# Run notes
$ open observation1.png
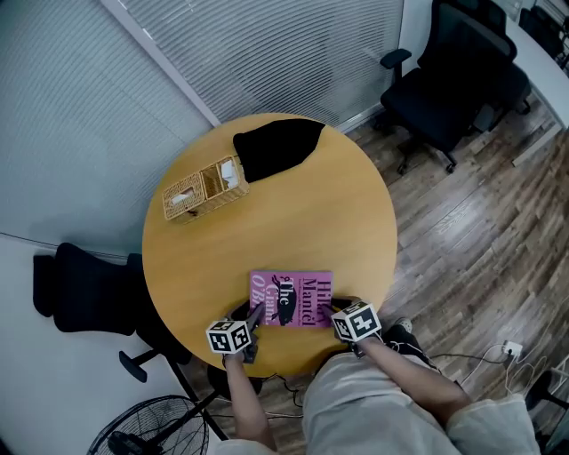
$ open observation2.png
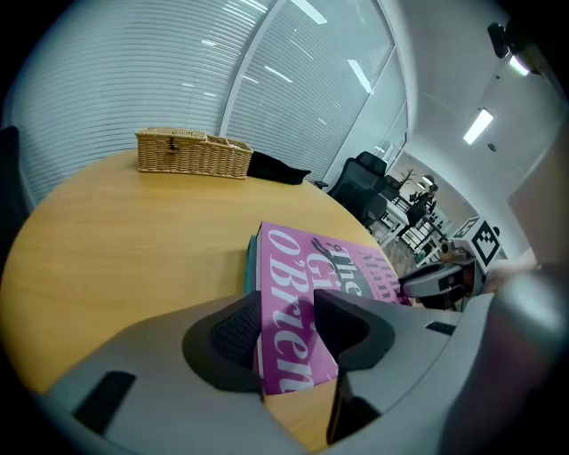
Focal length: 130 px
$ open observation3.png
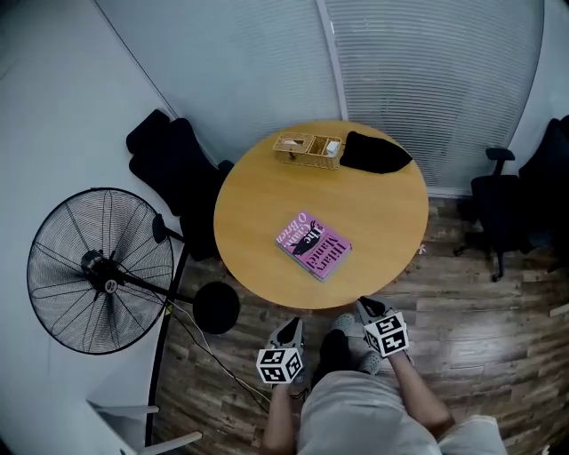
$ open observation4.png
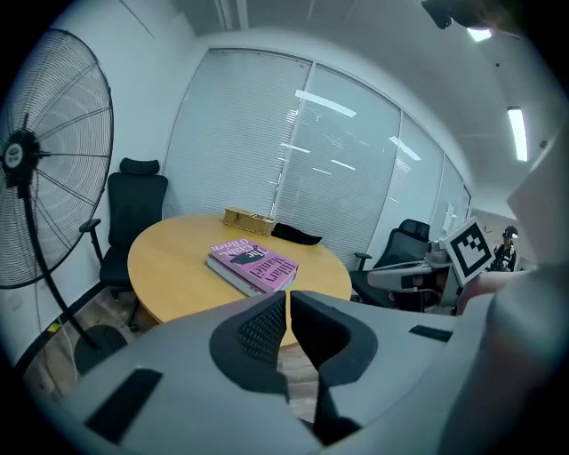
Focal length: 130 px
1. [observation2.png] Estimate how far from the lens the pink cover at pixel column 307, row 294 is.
0.108 meters
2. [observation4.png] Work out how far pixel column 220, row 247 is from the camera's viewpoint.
0.387 meters
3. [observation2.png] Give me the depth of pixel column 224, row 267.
0.165 meters
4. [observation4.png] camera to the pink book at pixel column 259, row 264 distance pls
0.362 meters
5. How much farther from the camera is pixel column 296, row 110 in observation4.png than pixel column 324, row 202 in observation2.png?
0.376 meters
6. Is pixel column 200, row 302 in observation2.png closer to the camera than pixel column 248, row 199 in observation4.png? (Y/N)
Y
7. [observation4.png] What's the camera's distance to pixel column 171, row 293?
0.237 meters
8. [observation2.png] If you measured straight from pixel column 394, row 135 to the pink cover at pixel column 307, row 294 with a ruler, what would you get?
2.935 meters
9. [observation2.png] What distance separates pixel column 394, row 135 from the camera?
1.666 meters
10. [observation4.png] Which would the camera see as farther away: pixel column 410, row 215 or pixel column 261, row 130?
Pixel column 410, row 215
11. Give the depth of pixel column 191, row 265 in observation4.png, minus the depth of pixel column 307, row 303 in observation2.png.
0.248 meters
